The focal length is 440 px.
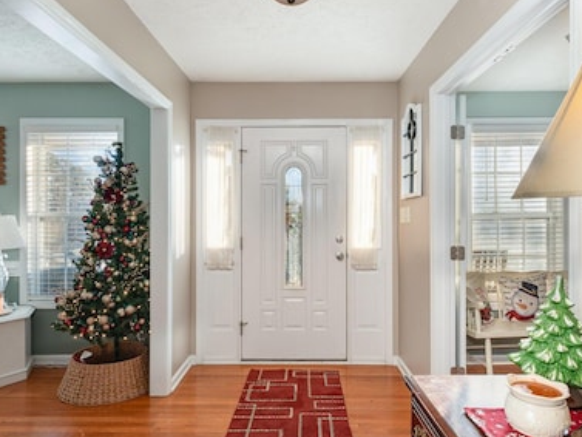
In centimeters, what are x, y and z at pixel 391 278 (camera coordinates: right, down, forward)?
(92, 55, 401)

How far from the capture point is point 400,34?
9.82 ft

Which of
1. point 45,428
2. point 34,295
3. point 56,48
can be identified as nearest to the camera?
point 45,428

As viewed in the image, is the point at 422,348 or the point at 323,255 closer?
the point at 422,348

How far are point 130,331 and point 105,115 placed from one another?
78.9 inches

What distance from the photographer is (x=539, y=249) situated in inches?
170

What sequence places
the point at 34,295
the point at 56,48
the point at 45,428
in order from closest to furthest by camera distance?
the point at 45,428 < the point at 56,48 < the point at 34,295

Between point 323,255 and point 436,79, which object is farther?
point 323,255

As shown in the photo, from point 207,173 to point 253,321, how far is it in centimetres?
144

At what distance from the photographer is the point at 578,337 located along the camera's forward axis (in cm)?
113

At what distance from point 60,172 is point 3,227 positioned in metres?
0.72

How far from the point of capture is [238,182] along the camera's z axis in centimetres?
406

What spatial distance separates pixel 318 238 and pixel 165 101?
177 cm

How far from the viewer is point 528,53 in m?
3.30

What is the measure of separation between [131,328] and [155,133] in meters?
1.49

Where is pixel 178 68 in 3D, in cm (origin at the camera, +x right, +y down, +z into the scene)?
(-94, -124, 366)

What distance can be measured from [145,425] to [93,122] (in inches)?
105

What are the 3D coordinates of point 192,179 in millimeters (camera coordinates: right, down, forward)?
(-901, -352, 4008)

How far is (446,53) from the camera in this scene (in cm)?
268

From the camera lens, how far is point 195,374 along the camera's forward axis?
148 inches

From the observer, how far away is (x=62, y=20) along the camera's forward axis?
1909mm

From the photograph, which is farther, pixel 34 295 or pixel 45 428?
pixel 34 295

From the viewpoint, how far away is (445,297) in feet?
9.16
